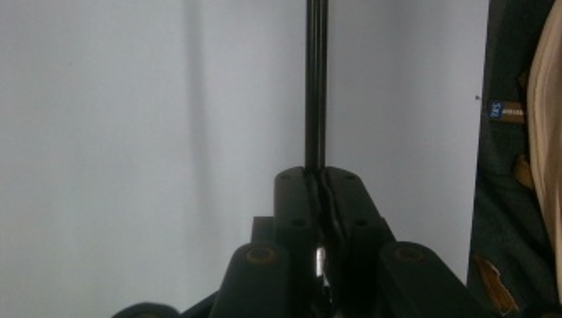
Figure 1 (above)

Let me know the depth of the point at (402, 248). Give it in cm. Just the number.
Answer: 7.4
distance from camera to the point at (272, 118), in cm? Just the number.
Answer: 16.2
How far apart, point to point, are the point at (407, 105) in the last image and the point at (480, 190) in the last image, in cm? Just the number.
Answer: 11.1
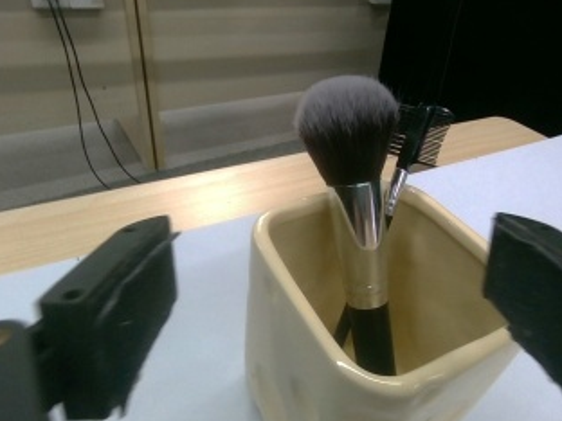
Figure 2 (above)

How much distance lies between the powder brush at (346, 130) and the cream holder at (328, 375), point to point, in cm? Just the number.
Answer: 7.6
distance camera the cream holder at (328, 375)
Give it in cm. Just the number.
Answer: 10.5
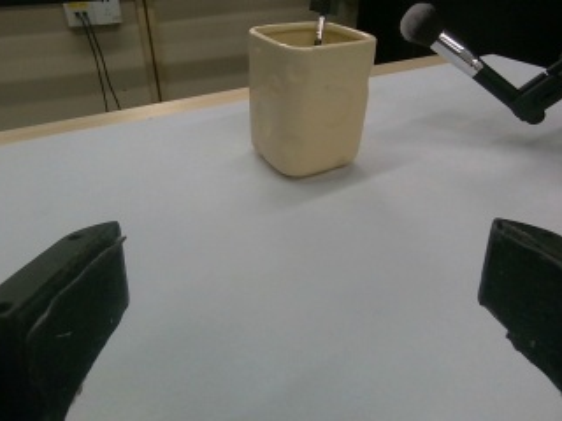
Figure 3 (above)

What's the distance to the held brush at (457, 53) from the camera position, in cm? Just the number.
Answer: 36.2
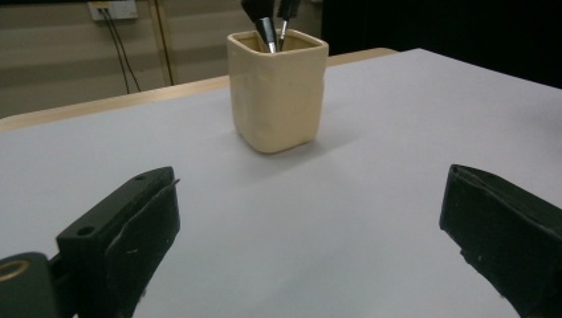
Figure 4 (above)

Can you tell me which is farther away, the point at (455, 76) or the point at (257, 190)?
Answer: point at (455, 76)
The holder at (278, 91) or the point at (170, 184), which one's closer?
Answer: point at (170, 184)
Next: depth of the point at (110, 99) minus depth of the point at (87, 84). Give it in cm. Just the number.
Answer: -79.8
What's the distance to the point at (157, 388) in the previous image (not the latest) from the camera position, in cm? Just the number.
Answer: 17.7
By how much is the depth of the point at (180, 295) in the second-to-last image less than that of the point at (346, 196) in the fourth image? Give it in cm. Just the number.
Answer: 4.0
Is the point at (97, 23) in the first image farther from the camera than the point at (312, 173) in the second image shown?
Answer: no
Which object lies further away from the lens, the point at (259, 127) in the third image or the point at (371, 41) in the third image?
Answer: point at (259, 127) in the third image
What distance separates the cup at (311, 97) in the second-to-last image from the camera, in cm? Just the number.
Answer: 28.1
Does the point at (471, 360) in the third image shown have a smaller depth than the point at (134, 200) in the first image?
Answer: no
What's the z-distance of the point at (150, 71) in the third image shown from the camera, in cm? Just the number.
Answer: 142.8
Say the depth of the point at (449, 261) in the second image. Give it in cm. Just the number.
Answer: 15.7
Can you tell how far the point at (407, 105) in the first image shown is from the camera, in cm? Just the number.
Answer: 16.9
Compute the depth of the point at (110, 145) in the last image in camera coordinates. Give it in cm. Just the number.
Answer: 31.7
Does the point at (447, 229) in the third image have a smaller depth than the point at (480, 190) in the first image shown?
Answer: no
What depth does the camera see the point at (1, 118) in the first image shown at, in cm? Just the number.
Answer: 14.7
